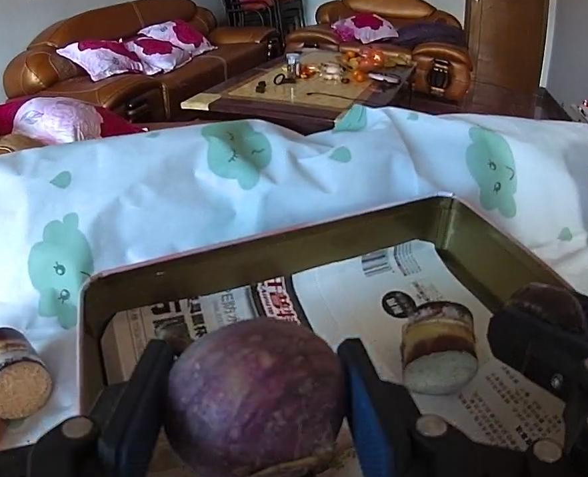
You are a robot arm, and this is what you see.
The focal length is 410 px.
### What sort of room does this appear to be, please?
A living room

### Depth estimate for the paper-lined metal tray located at <265, 244>, please.
0.19 meters.

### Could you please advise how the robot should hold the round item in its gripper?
Gently, without squeezing too hard

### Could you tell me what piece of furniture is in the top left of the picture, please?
A brown leather sofa

